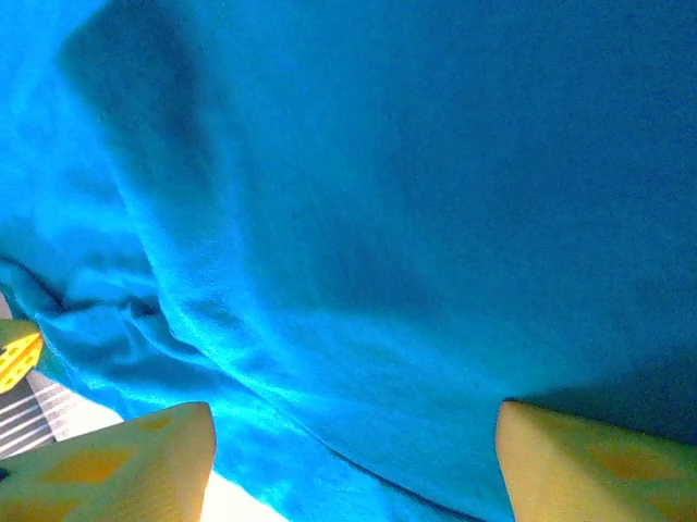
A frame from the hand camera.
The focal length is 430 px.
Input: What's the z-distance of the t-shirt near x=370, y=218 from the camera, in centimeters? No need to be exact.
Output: 9
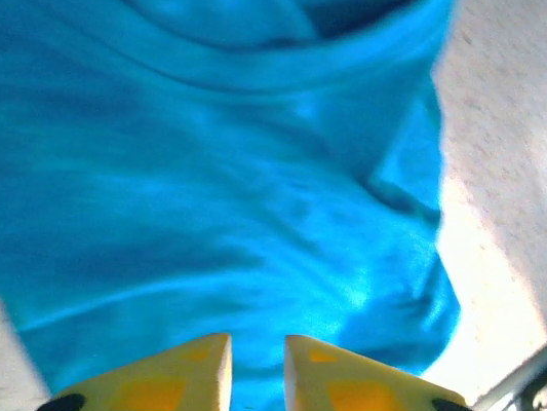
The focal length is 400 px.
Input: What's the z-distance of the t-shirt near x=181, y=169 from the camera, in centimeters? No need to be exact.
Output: 16
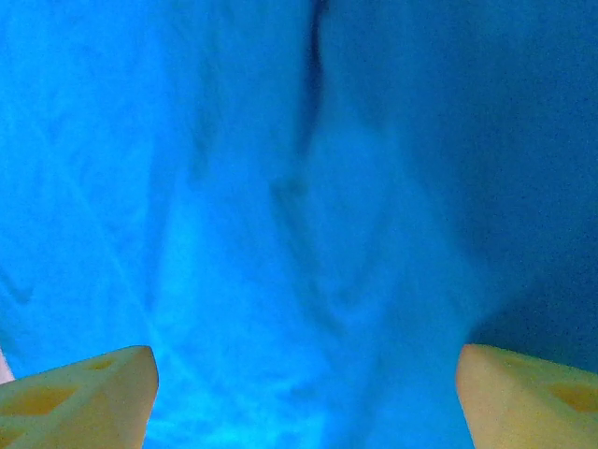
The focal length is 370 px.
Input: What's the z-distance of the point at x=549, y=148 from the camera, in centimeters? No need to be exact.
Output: 9
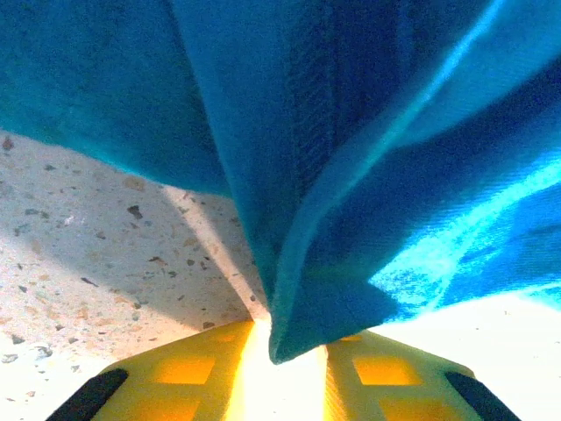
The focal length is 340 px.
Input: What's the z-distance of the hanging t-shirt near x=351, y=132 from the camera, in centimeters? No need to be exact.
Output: 7
